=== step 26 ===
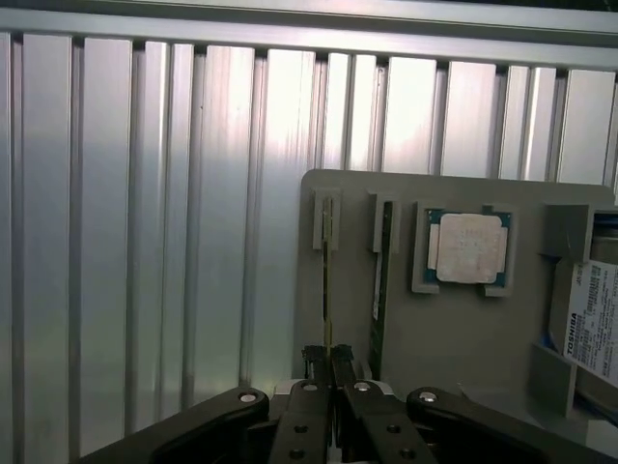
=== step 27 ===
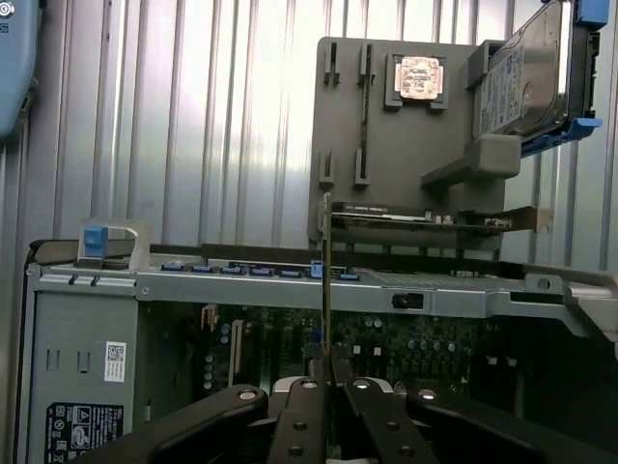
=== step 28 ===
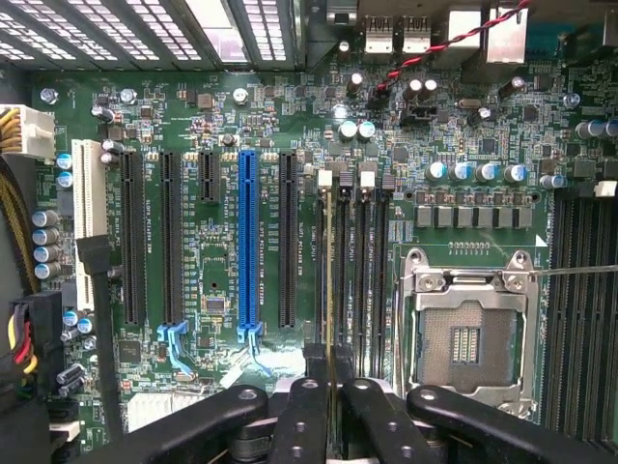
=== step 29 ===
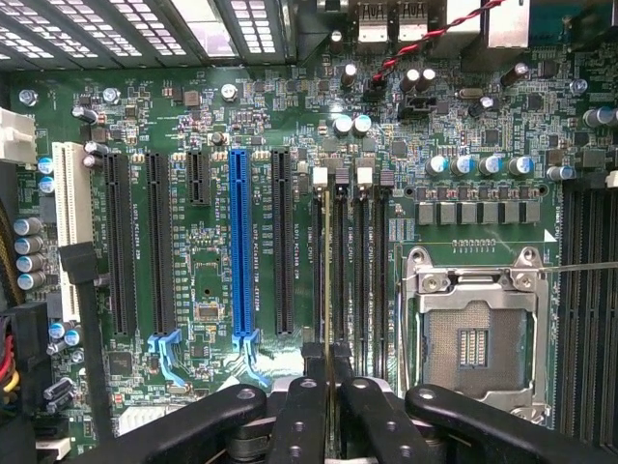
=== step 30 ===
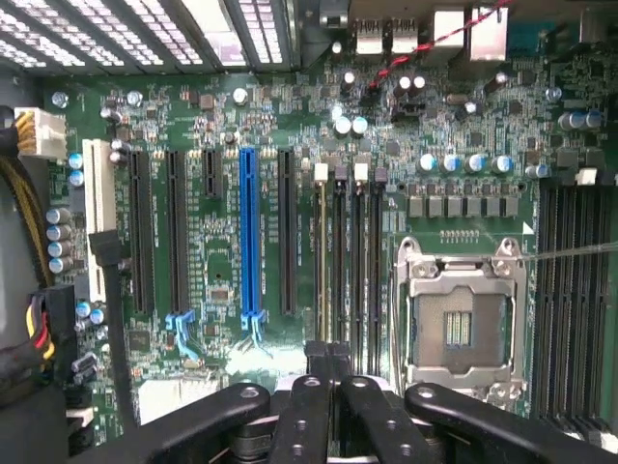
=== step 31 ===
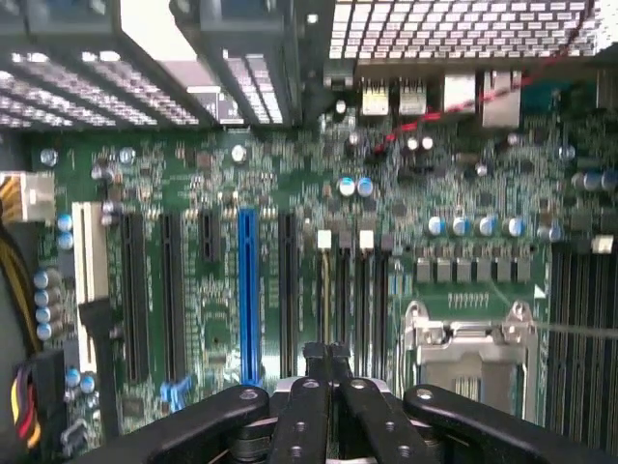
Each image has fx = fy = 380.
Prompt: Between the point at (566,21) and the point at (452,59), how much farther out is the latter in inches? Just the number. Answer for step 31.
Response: 1.2

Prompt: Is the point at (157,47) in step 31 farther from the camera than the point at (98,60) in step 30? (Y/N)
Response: N

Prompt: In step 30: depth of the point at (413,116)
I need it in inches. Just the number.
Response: 7.9

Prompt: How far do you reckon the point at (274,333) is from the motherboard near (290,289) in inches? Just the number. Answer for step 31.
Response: 1.0

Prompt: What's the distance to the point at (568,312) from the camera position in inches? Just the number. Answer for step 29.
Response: 7.3

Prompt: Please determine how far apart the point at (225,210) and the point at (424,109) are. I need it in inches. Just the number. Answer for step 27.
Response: 9.3

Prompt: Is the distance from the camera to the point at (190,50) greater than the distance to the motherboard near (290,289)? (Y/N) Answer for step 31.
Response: N

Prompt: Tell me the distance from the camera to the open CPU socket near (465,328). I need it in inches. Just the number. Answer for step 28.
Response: 7.9

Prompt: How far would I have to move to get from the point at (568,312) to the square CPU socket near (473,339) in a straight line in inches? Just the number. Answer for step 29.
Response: 1.9

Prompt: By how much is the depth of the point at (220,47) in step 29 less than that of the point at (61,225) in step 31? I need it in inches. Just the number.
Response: 1.0

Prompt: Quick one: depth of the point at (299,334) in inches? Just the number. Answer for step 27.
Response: 15.3

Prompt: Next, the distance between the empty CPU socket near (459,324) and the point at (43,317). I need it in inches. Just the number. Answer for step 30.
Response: 8.7

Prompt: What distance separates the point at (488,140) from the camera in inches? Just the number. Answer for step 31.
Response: 7.7

